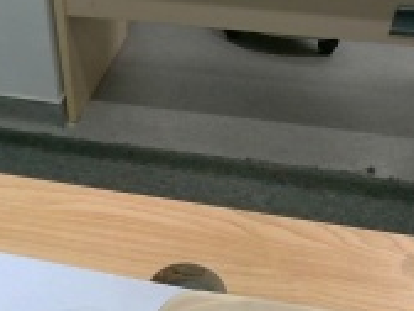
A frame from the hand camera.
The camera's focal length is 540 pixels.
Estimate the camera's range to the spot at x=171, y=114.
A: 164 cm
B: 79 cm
A
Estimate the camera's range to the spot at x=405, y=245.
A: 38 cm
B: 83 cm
A
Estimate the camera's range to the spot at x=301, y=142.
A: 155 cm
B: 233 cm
A
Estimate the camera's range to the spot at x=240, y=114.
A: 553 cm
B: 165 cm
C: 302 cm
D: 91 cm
B
